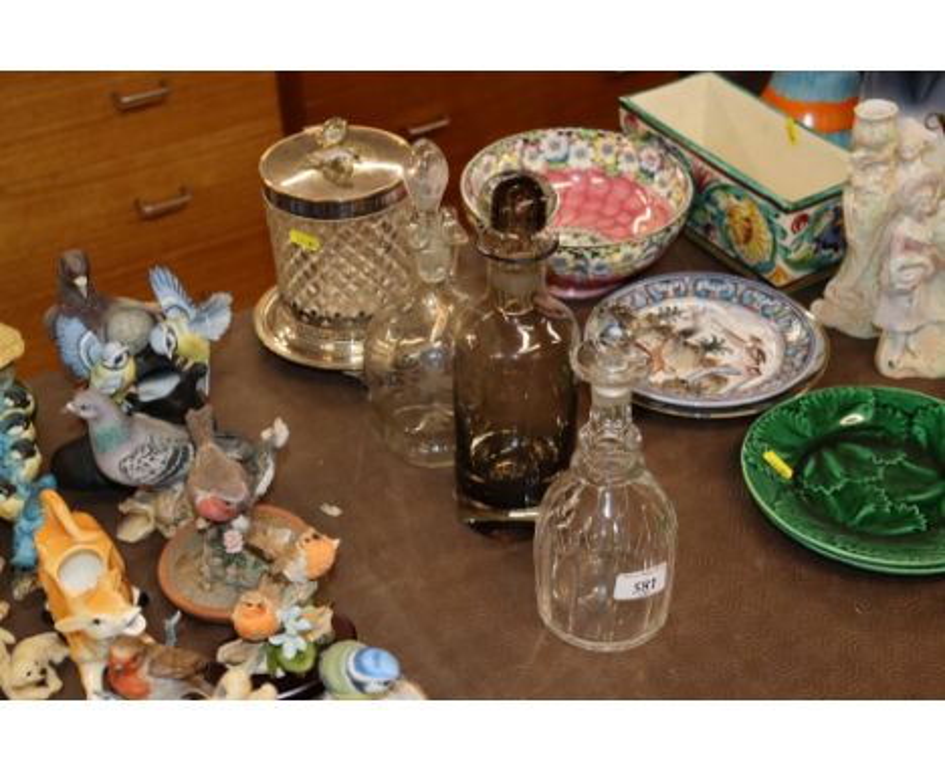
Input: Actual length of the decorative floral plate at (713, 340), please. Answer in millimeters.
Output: 206 millimeters
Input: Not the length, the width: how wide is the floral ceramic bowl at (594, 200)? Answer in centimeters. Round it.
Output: 20 centimeters
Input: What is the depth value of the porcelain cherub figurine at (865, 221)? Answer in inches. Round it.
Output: 63 inches
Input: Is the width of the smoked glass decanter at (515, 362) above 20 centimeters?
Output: nope
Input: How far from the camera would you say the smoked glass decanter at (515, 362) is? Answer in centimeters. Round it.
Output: 149 centimeters
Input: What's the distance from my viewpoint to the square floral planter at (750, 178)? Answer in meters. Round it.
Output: 1.74 meters
